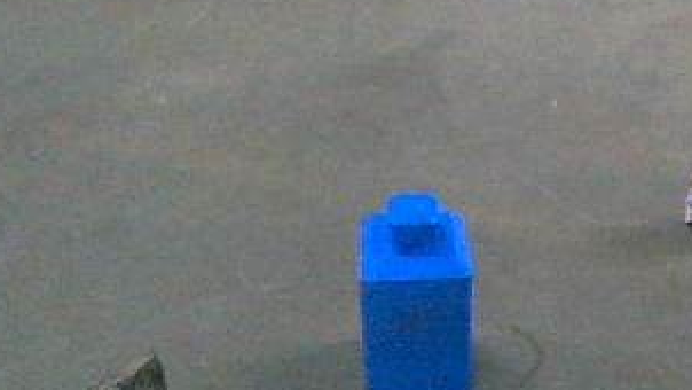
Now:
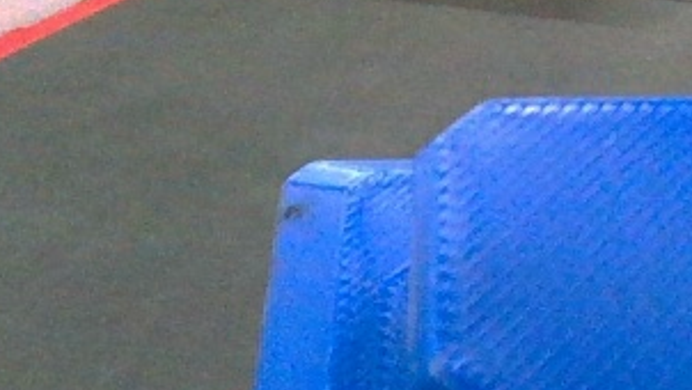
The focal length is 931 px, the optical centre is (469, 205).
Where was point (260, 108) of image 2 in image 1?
[76, 57]
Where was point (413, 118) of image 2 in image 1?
[245, 49]
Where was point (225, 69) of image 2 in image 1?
[30, 21]
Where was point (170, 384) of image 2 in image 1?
[20, 347]
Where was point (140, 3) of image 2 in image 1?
out of view
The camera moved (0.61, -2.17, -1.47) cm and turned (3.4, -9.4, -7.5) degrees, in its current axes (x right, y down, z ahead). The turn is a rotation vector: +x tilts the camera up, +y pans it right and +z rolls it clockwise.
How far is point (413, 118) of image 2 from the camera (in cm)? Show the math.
Same point in image 1: (245, 49)
Lens distortion: small
With the camera's turn undone = (245, 49) rotated by (-3.4, 9.4, 7.5) degrees = (420, 91)
Disparity in y = 91 - 118 = -27 px
Pixels from centre = 91 - 205 = -114 px
Depth = (focal length * move down - pixels from centre * move ahead) / disparity = (931 * (-2.17) - (-114) * (-1.47)) / (-27) = (-2020.27 - 167.58) / (-27) = -2187.85 / (-27) = 81.0 cm
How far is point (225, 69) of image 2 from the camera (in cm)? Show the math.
Same point in image 1: (30, 21)
Lens distortion: small
With the camera's turn undone = (30, 21) rotated by (-3.4, 9.4, 7.5) degrees = (230, 44)
Disparity in y = 44 - 69 = -25 px
Pixels from centre = 44 - 205 = -161 px
Depth = (focal length * move down - pixels from centre * move ahead) / disparity = (931 * (-2.17) - (-161) * (-1.47)) / (-25) = (-2020.27 - 236.67) / (-25) = -2256.94 / (-25) = 90.3 cm
